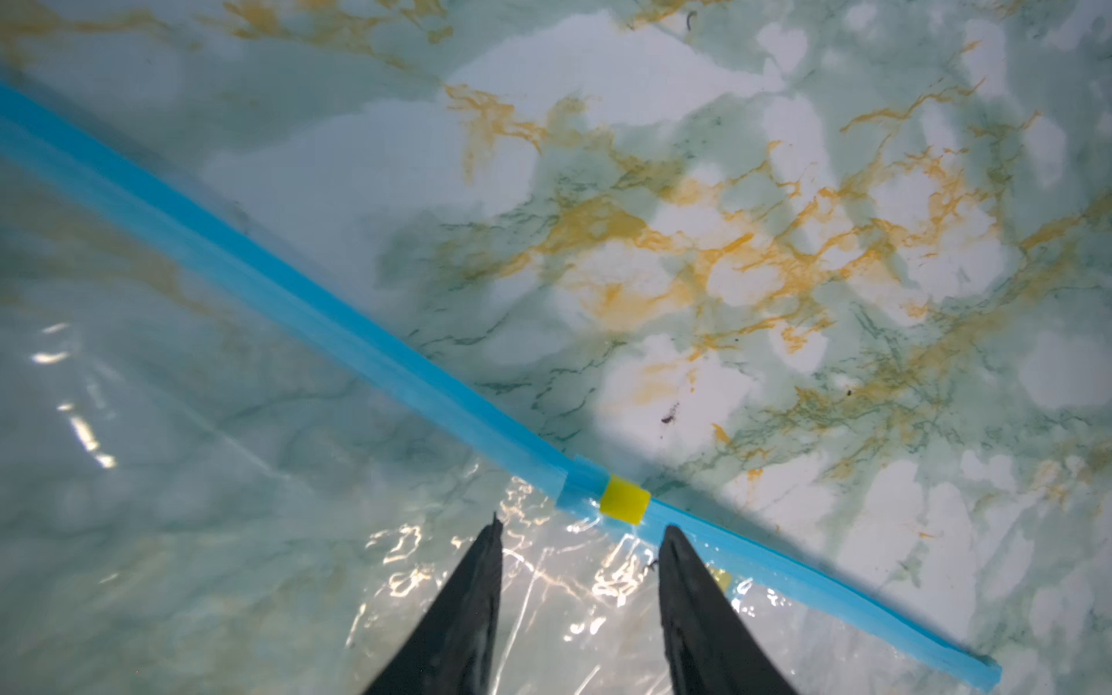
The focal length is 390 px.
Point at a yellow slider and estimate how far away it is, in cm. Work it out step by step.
Position in the image: (625, 499)
Edge pixels: (604, 492), (645, 510)
Size in the image = √((645 - 604)² + (510 - 492)²) = 45 px
Physical size ≈ 1.5 cm
Distance = focal length × physical size / size in the image = 390 × 1.5 / 45 = 13.0 cm
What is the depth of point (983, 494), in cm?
18.9
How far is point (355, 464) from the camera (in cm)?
11.0
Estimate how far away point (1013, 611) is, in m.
0.201
